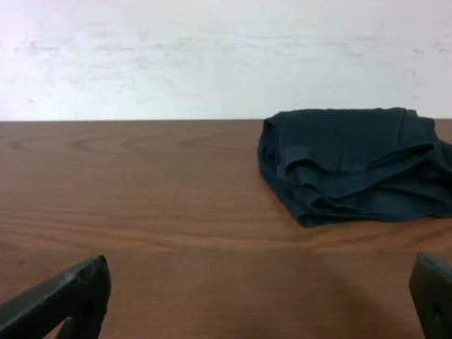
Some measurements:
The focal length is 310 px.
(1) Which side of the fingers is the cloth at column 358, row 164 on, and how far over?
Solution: I'd say 128 mm right.
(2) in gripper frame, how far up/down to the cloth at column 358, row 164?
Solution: Move 89 mm down.
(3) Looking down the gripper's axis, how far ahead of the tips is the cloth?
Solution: Estimated 293 mm.
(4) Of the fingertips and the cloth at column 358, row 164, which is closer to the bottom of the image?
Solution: The fingertips are closer to the bottom edge than the cloth at column 358, row 164.
